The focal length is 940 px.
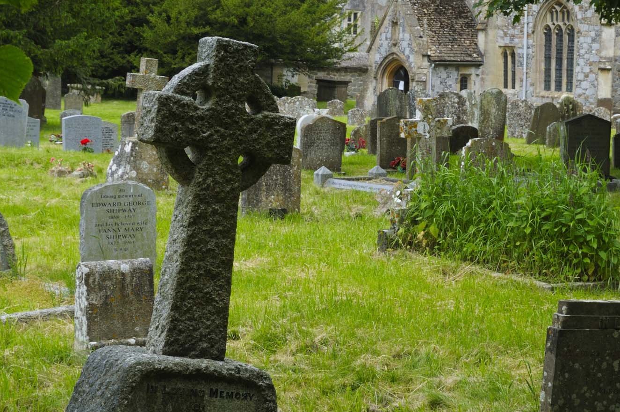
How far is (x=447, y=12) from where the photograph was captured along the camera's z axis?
134 ft

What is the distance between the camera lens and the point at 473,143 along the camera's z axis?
14.8 metres

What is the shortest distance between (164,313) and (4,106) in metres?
16.3

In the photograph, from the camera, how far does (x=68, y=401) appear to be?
4412mm

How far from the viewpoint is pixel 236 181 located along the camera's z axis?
4.01 metres

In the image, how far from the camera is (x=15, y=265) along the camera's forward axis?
8458 millimetres

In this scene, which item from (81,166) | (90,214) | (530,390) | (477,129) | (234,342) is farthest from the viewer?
(477,129)

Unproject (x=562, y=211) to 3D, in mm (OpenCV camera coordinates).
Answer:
(2386, 52, 8758)

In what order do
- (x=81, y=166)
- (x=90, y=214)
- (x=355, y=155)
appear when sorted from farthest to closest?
(x=355, y=155), (x=81, y=166), (x=90, y=214)

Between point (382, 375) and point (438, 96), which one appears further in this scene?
point (438, 96)

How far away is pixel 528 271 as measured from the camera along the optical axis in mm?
8659

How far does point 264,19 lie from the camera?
125 ft

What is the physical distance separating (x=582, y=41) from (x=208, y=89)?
35.3 meters

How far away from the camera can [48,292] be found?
776cm

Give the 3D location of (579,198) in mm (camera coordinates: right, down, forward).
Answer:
(2558, -72, 8794)

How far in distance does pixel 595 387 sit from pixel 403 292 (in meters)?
3.43

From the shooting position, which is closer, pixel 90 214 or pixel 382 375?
pixel 382 375

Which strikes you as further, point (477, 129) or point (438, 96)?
point (438, 96)

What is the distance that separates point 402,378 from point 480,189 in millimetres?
4333

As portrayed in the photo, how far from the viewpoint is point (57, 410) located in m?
4.95

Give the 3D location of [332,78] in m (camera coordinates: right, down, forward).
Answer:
(1.13, -6.44, 47.66)

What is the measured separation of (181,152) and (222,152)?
0.17m

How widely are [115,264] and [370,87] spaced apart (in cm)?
3465
